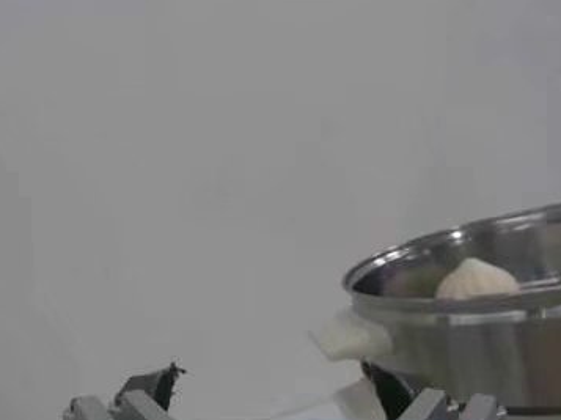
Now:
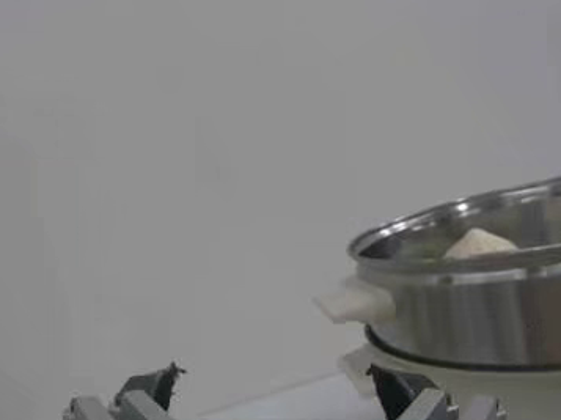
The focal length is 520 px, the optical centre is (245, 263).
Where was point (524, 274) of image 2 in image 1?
[523, 316]
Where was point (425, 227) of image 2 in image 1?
[419, 255]
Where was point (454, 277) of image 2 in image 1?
[452, 317]
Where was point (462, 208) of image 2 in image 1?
[457, 236]
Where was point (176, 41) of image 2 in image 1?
[167, 67]
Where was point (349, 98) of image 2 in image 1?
[341, 122]
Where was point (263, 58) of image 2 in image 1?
[254, 84]
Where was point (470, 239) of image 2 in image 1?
[466, 270]
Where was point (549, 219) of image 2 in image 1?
[544, 247]
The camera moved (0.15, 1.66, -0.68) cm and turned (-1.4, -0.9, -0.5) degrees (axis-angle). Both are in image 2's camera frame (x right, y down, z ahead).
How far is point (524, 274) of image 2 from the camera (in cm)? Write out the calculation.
Same point in image 1: (523, 316)
Lens distortion: small
Without the rotation = (523, 316) rotated by (1.4, 0.9, 0.5) degrees = (533, 306)
Parallax in y = 306 - 274 = 32 px
Pixels from centre = 306 - 263 = 43 px
Depth = (focal length * move down - pixels from centre * move ahead) / parallax = (520 * 1.66 - 43 * (-0.68)) / 32 = (863.2 - (-29.24)) / 32 = 892.44 / 32 = 27.9 cm
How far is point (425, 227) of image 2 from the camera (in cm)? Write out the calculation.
Same point in image 1: (419, 255)
Lens distortion: small
Without the rotation = (419, 255) rotated by (1.4, 0.9, 0.5) degrees = (428, 244)
Parallax in y = 244 - 227 = 17 px
Pixels from centre = 244 - 263 = -19 px
Depth = (focal length * move down - pixels from centre * move ahead) / parallax = (520 * 1.66 - (-19) * (-0.68)) / 17 = (863.2 - 12.92) / 17 = 850.28 / 17 = 50.0 cm
